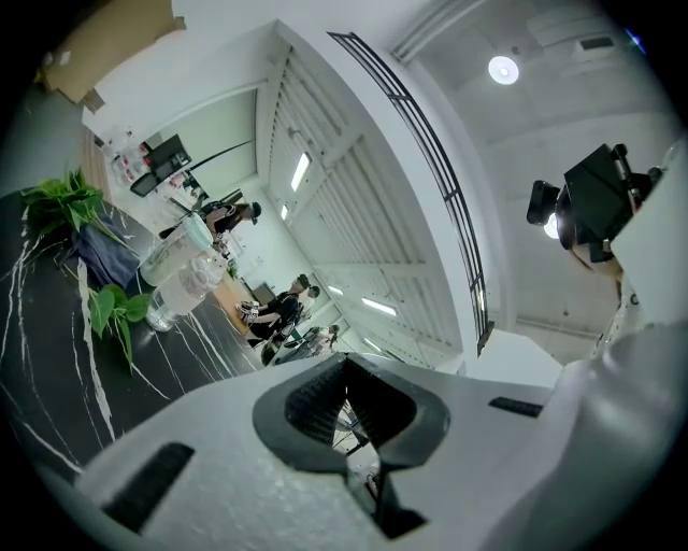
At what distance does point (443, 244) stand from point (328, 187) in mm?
2213

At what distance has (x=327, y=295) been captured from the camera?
520.7 centimetres

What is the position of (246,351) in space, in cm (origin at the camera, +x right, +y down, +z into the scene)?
(-36.2, 28.4, 51.7)

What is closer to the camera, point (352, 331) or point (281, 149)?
point (281, 149)

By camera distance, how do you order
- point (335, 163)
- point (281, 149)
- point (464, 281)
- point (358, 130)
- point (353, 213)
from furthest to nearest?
1. point (281, 149)
2. point (353, 213)
3. point (335, 163)
4. point (464, 281)
5. point (358, 130)

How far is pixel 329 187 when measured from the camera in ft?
9.052

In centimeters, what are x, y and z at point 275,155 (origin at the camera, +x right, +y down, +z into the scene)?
(-176.6, -307.6, 344.2)

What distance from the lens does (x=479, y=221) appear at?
96.51 inches

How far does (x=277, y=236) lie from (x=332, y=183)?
326.5 cm

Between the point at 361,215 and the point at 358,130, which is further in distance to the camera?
the point at 361,215

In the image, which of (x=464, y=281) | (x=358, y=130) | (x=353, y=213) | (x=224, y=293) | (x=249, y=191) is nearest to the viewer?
(x=224, y=293)

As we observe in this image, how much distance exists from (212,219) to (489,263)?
472.2 cm

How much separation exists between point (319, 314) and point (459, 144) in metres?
5.402

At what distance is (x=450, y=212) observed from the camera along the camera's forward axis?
195.1 centimetres

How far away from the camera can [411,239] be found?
6.722 feet

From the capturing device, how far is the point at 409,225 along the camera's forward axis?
1911 millimetres

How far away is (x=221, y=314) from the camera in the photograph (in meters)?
0.529

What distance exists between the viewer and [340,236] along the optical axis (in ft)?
11.599

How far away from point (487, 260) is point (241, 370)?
403.3 cm

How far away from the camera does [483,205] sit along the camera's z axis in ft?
7.771

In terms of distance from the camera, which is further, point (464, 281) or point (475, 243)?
point (475, 243)

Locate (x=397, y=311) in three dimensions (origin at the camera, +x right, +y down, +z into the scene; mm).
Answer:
(1097, 763, 3243)

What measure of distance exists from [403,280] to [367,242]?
93.9cm
